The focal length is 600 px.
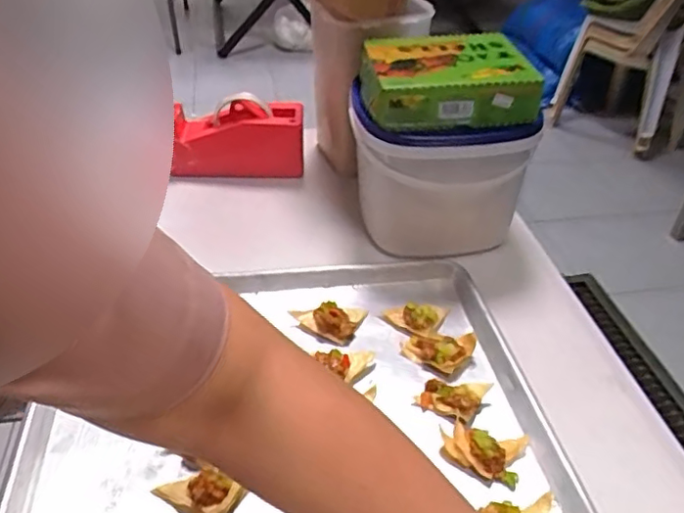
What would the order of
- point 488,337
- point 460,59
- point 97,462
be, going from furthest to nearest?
point 460,59 → point 488,337 → point 97,462

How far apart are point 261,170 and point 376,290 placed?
314mm

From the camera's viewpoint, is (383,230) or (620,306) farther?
(620,306)

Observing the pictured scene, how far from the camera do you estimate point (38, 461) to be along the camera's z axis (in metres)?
0.518

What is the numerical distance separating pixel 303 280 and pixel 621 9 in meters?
2.215

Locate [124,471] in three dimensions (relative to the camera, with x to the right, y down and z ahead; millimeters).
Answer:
(-192, 190, 529)

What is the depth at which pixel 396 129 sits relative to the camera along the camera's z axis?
67.9 cm

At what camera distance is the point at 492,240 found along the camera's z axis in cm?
76.9

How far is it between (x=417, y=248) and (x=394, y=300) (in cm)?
8.5

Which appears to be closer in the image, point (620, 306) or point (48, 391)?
point (48, 391)

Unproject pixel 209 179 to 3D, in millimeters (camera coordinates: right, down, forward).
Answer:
(-207, -120, 936)

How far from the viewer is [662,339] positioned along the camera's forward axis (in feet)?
5.968

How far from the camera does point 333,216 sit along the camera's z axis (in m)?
0.885

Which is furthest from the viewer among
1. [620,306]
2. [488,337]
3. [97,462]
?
[620,306]

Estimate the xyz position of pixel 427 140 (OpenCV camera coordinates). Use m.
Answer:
(0.095, -0.130, 0.667)

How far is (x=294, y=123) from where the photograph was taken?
895mm

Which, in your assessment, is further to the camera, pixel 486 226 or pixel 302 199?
pixel 302 199

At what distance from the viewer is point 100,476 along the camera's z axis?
1.715ft

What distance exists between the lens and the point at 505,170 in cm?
68.9

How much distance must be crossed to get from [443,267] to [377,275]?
0.083 m

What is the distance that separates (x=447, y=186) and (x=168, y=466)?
16.30 inches

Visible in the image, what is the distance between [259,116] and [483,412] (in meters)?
0.553

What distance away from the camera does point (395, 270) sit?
2.433 ft
